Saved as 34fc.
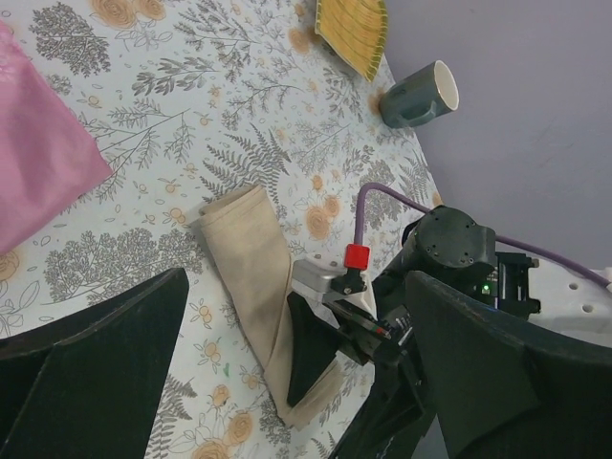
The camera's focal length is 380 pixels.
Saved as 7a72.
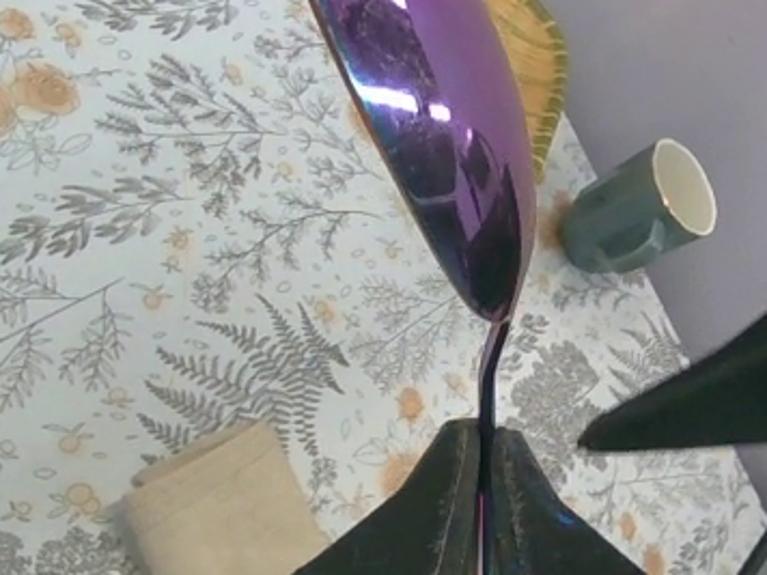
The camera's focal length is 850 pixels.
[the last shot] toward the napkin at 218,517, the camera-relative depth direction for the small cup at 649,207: closer
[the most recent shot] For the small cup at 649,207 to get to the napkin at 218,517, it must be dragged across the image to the left.
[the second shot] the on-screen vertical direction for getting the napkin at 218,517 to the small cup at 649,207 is up
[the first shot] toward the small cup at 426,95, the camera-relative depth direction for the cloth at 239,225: farther
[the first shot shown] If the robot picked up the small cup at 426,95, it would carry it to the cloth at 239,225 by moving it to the left in the frame.
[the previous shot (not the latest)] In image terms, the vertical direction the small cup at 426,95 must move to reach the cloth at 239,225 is down.
